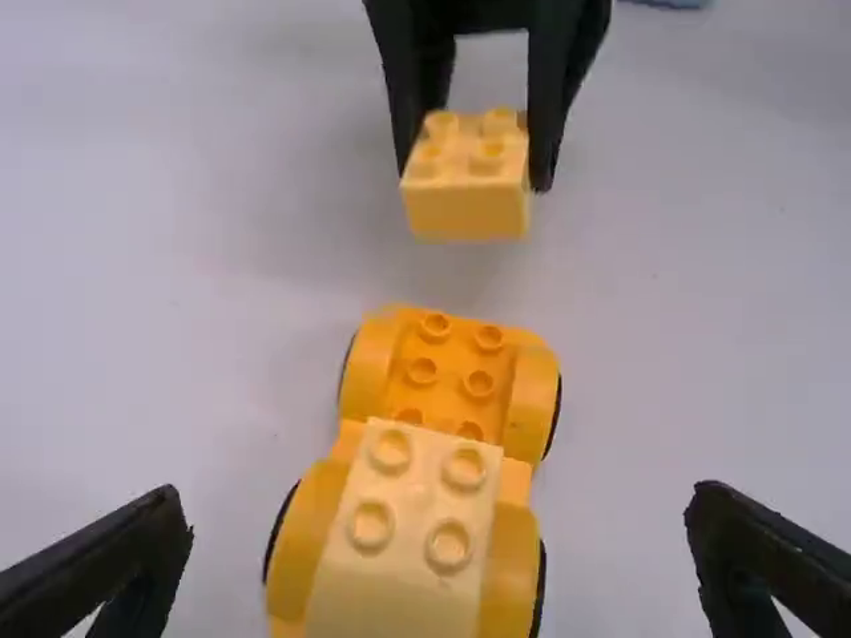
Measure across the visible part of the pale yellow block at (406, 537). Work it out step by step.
Actual size ≈ 3.2 cm
Endpoints: (332, 526), (487, 550)
Apparent size = √((487 - 332)² + (550 - 526)²) = 157 px
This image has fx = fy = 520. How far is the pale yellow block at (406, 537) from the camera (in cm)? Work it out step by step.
Depth = focal length × actual size / apparent size = 520 × 3.2 / 157 = 10.6 cm
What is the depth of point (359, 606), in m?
0.10
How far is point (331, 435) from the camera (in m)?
0.16
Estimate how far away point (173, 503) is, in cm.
9.1
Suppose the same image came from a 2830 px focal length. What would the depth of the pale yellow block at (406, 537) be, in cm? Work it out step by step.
Depth = focal length × actual size / apparent size = 2830 × 3.2 / 157 = 57.7 cm
